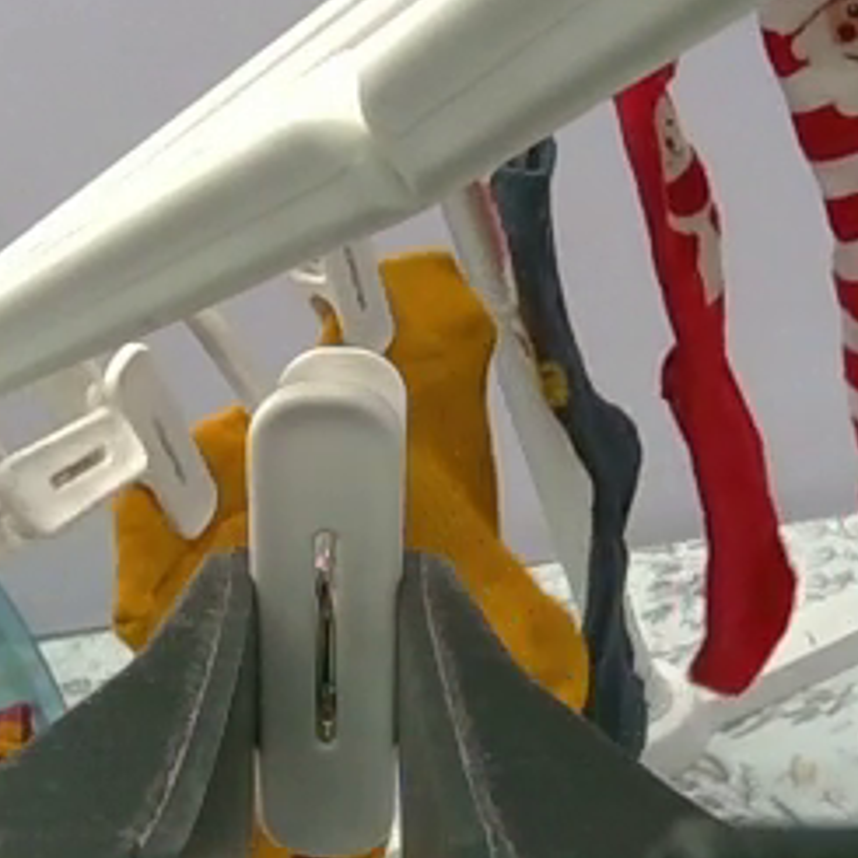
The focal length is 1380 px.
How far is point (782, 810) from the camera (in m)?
0.590
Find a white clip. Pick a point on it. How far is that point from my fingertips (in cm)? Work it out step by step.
Where the fingertips would meet: pixel (331, 592), depth: about 14.9 cm
White clip: pixel (330, 425), depth: about 12.6 cm
Forward = object depth - fingertip depth = 12.6 - 14.9 = -2.3 cm
Right of the fingertips: about 0.0 cm
Down from the fingertips: about -1.8 cm
Straight-line distance = sqrt(forward^2 + right^2 + down^2) = sqrt((-2.3)^2 + 0.0^2 + (-1.8)^2) = 2.9 cm
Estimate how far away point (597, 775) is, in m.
0.087
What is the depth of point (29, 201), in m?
0.781
